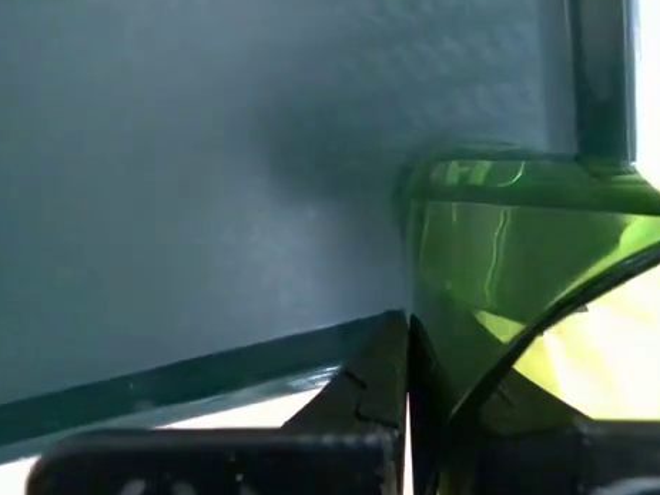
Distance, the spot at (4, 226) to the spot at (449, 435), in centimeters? 21.2 centimeters
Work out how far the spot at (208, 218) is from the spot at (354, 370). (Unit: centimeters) 15.4 centimeters
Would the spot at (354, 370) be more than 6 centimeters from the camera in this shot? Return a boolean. true
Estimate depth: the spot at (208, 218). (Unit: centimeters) 21.2 centimeters
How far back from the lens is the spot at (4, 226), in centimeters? 20.9 centimeters
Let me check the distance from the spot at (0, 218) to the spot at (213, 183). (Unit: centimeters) 9.0 centimeters
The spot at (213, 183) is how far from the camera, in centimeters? 20.8 centimeters
